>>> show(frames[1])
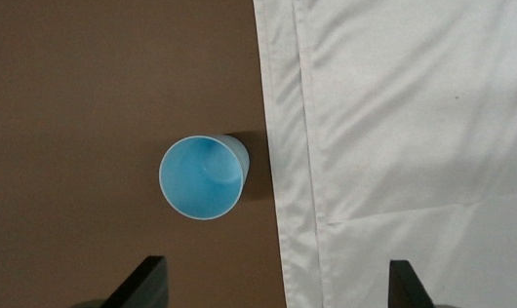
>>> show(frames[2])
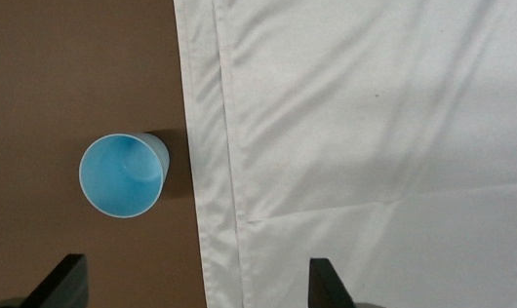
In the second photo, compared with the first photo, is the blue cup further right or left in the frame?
Left.
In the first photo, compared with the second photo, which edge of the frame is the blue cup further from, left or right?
Left.
